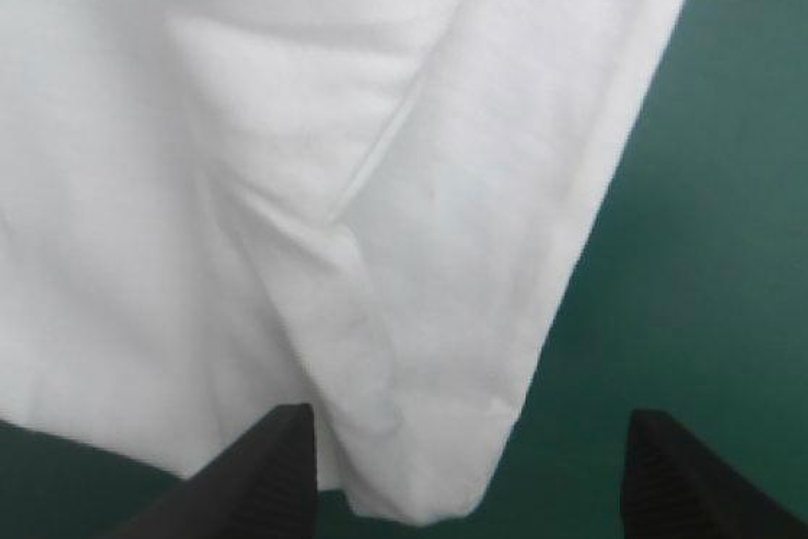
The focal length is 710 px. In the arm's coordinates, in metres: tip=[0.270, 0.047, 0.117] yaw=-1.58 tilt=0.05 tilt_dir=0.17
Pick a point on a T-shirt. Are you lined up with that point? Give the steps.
T-shirt: at (422, 451)
Going straight down, the gripper lands at: (469, 370)
Gap right in the image ~ -0.010 m
Gap up in the image ~ -0.017 m
Image right, in the arm's axes = (cos(yaw), sin(yaw)) = (cos(-1.58), sin(-1.58)) = (-0.009, -1.000)
Image up, in the arm's axes = (-sin(yaw), cos(yaw)) = (1.000, -0.009)
Move = gap right * image right + gap up * image up = -0.010 * (-0.009, -1.000) + (-0.017) * (1.000, -0.009) = (-0.017, 0.010) m
Target = tip + move = (0.270, 0.047) + (-0.017, 0.010) = (0.253, 0.057) m
Length of the move = sqrt((-0.017)**2 + 0.010**2) = 0.01972 m
Lined up (within 0.02 m)? 0.01972 < 0.02, so yes
